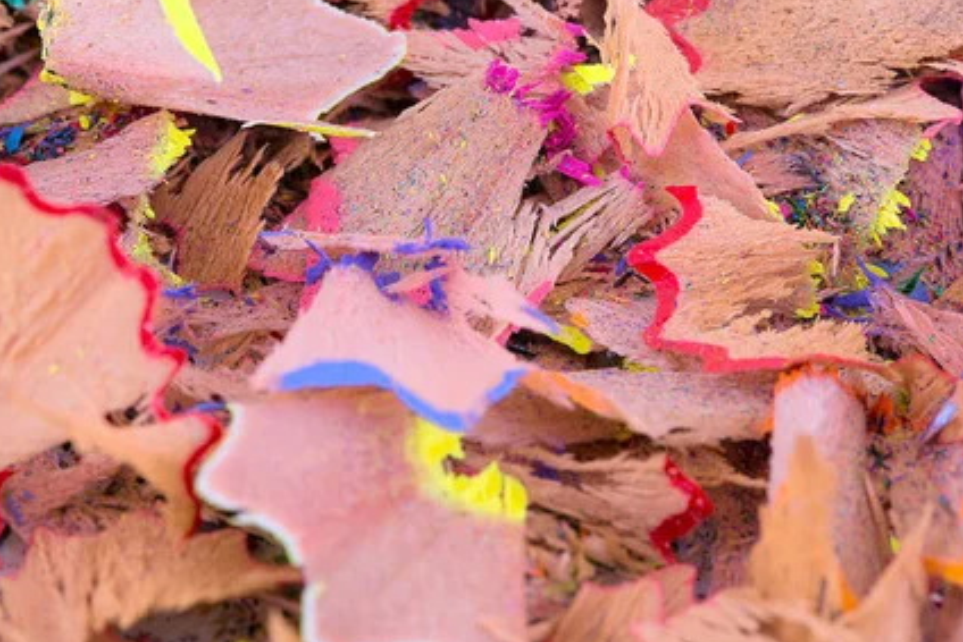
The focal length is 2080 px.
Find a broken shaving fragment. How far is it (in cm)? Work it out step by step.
Pixel: (212, 5)
Endpoints: (44, 10), (398, 37)
Size in the image = √((398 − 44)² + (37 − 10)²) = 355 px
Real size ≈ 1.2 cm
Depth = focal length × real size ÷ size in the image = 2080 × 1.2 ÷ 355 = 7.0 cm
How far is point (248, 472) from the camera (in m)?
0.058
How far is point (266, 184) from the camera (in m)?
0.070
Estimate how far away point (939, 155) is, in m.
0.073
